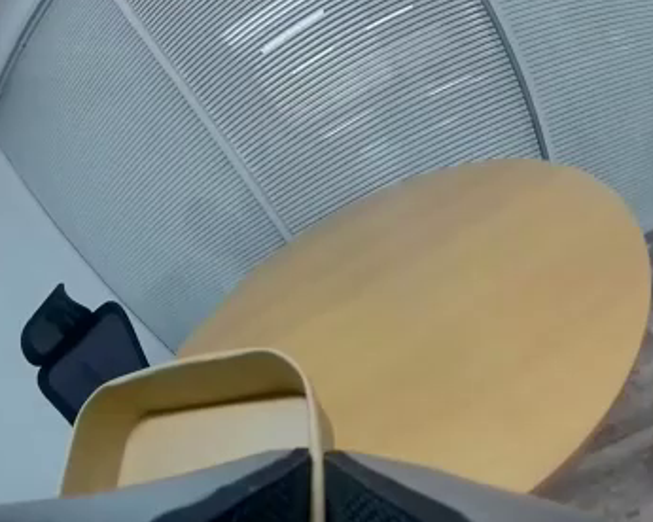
Estimate the distance between the camera and the container near (197, 426). (Unit: metres)
0.14 m

How much farther than the point at (375, 396) is the point at (322, 169) from the camera, in metres?
0.96 m

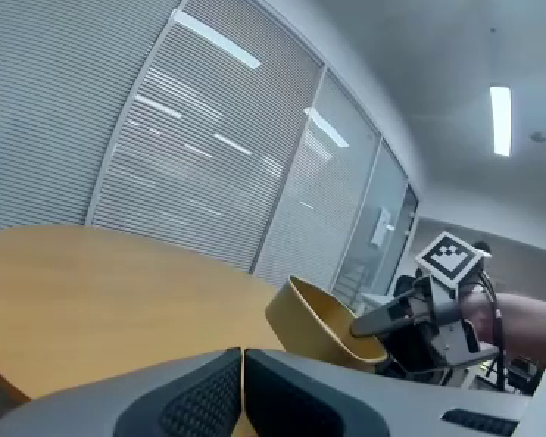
Estimate the distance between the camera and the table near (97, 299). (Unit: metres)
0.36 m

How much farther than the point at (440, 303) is the point at (52, 302) from the camera, in metres?
0.05 m

